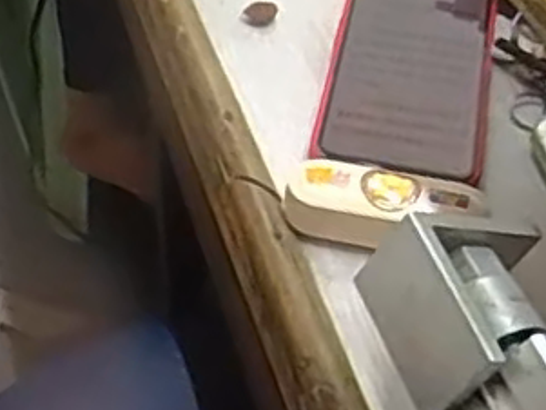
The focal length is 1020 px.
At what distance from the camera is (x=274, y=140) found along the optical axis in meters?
0.478

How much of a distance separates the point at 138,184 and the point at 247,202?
0.641 m

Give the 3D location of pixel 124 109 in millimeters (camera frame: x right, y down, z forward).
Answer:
(-148, -95, 1009)

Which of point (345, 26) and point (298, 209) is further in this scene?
point (345, 26)

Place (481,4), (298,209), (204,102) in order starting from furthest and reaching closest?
(481,4), (204,102), (298,209)

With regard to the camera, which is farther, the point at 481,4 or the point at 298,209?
the point at 481,4

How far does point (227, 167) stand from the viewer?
477mm

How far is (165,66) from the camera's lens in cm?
55.4

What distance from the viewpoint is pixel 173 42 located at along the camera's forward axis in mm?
538

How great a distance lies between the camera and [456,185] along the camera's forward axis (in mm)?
451

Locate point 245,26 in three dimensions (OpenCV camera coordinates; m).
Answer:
(-0.015, -0.095, 0.548)

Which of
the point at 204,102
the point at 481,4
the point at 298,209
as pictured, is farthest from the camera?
the point at 481,4

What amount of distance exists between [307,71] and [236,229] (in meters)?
0.098

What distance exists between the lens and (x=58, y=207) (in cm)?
128.7

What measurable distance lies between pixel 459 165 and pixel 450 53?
91mm

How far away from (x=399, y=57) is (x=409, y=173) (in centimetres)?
9.0

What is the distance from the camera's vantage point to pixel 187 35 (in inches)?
20.67

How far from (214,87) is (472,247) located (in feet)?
0.612

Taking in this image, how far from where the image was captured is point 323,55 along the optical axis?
53.3 cm

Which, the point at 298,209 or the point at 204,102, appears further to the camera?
the point at 204,102

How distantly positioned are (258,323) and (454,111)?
0.136 m

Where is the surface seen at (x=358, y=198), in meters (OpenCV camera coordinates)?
(0.036, -0.003, 0.437)

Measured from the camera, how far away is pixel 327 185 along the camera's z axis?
43.8 centimetres
